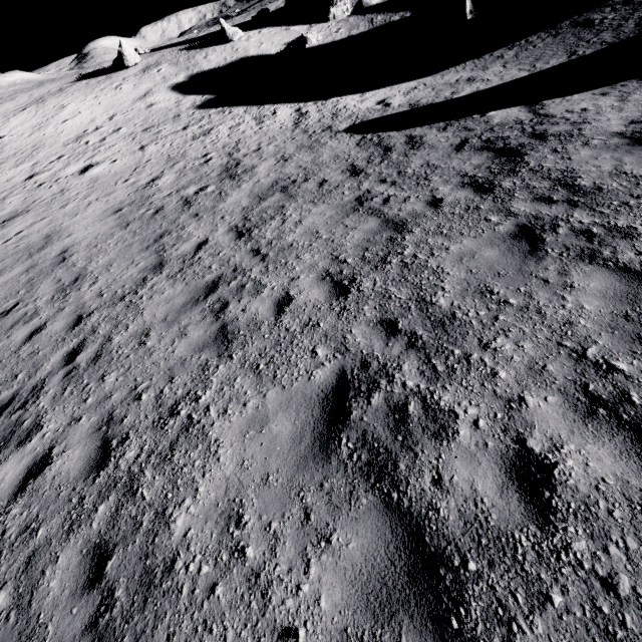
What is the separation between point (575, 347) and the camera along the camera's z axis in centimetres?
346

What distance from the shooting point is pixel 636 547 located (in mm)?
2219

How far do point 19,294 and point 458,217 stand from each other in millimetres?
11114

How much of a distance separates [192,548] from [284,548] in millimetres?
920

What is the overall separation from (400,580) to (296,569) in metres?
0.85

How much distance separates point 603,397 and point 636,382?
0.35 meters

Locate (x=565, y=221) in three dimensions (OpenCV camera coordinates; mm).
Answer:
(3962, -1619, 5207)

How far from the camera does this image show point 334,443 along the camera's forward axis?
11.2 ft

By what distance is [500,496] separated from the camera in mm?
2662

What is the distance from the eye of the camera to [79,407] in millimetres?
4949

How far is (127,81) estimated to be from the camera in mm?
25562

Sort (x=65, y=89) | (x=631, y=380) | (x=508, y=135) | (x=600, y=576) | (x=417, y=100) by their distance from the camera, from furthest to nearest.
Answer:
(x=65, y=89) > (x=417, y=100) > (x=508, y=135) > (x=631, y=380) > (x=600, y=576)

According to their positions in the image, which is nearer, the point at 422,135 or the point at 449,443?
the point at 449,443

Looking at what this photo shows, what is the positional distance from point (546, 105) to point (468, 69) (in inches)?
360

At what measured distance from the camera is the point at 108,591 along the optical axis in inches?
116

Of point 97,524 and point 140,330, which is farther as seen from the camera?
point 140,330

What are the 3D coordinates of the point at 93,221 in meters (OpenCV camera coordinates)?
(-8.20, -3.60, 11.58)

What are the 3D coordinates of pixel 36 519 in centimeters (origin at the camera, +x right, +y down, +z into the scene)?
(-330, 230, 372)

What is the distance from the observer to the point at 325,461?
3.30 metres

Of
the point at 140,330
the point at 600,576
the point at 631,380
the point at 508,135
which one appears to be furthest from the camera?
the point at 508,135

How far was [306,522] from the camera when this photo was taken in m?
2.93

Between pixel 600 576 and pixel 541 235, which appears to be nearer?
pixel 600 576

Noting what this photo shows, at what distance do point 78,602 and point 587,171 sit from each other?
9806 millimetres
